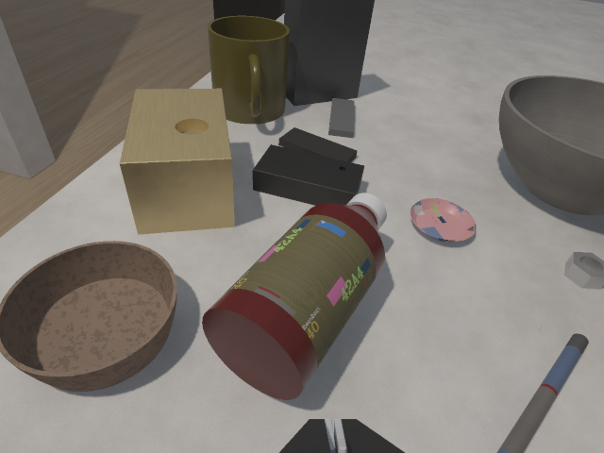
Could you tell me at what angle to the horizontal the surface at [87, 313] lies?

0 deg

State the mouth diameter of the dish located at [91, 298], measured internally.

9 centimeters

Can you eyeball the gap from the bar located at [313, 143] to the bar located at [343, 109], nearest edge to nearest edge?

2 centimeters

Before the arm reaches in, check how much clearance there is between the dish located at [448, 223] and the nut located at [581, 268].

7 centimeters

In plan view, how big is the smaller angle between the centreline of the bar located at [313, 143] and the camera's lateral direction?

31 deg

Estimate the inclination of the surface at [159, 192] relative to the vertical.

0 deg

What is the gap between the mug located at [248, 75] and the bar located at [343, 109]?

5 centimeters

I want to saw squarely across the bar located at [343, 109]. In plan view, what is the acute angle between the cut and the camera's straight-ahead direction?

84 deg

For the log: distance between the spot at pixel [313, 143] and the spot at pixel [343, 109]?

9 centimeters

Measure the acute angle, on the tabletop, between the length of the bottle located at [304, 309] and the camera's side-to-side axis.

58 deg

